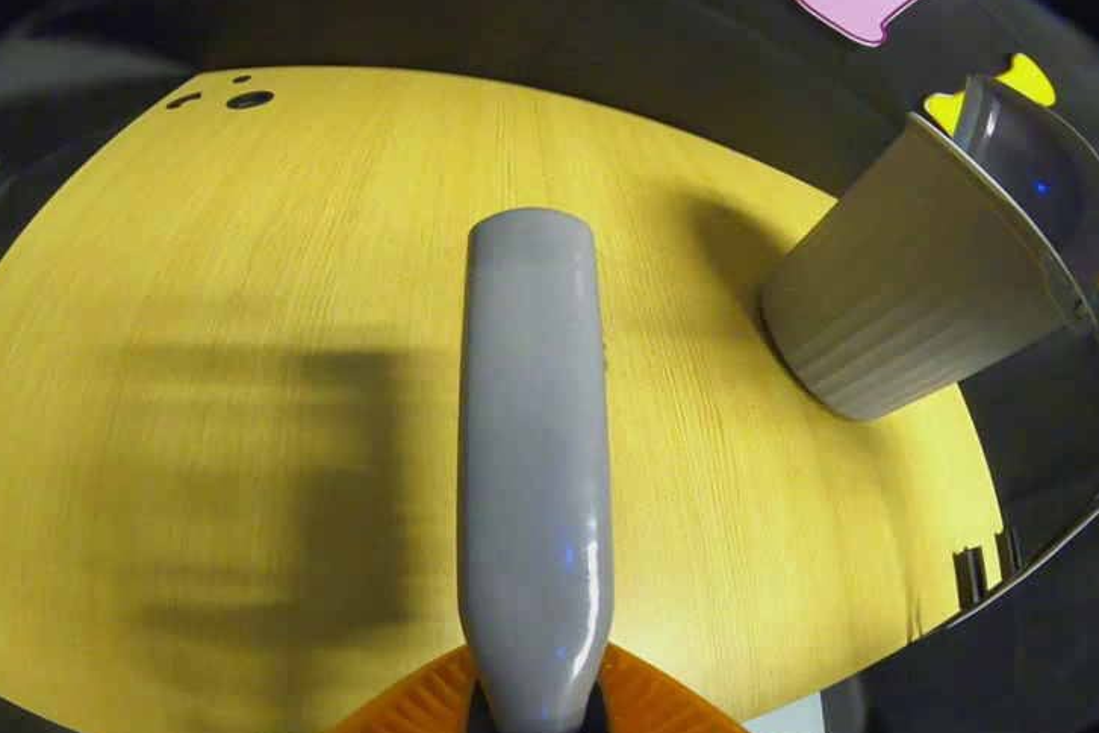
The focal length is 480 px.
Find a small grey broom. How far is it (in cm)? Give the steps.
Location: (535, 447)
Opposite edges: (459, 584), (612, 584)
Size in pixels = 612 − 459 = 153 px
Physical size ≈ 3.2 cm
Distance from the camera = focal length × physical size / size in pixels = 480 × 3.2 / 153 = 10.0 cm
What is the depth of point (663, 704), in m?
0.092
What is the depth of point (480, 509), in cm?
9.8
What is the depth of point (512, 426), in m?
0.102
